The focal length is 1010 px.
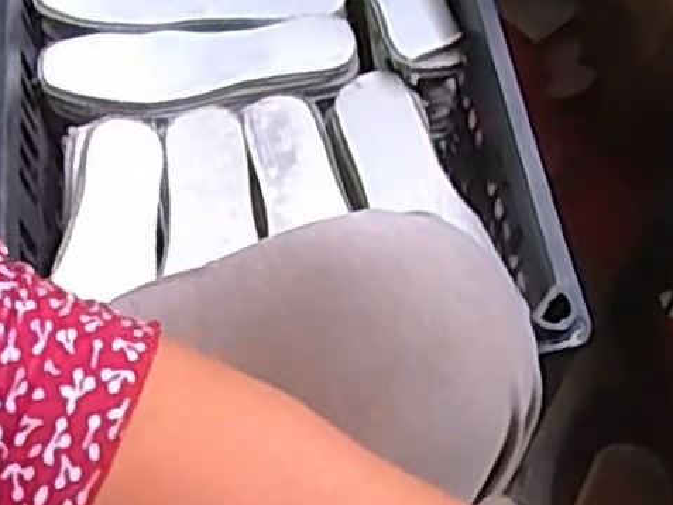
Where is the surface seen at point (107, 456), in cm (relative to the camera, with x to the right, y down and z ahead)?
(-6.8, 6.0, 30.6)

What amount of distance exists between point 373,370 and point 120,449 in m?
0.092

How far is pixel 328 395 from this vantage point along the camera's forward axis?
35.3 cm

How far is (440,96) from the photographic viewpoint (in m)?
0.753

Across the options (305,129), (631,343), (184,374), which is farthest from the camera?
(631,343)

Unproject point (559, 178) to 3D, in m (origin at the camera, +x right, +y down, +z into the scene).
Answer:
(0.209, -0.070, 0.938)

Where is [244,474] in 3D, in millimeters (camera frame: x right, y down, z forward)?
(-27, 65, 303)

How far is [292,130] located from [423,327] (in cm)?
39.8

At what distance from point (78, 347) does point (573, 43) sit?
2.631 ft

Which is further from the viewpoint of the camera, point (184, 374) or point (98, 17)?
point (98, 17)

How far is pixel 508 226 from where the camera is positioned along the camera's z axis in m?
0.677

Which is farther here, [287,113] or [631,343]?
[631,343]

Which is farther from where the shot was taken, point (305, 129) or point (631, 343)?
point (631, 343)

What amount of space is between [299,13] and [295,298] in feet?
1.487

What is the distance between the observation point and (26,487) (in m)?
0.302

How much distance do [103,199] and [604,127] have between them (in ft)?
1.515

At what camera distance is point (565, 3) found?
3.386ft

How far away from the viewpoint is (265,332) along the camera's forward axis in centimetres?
35.9

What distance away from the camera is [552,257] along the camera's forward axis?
59.6 centimetres

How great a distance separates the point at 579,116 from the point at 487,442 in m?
0.626

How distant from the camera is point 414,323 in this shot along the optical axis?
35.4cm

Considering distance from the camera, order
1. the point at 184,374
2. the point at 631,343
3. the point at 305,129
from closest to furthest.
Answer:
the point at 184,374 < the point at 305,129 < the point at 631,343

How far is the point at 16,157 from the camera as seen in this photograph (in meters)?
0.677
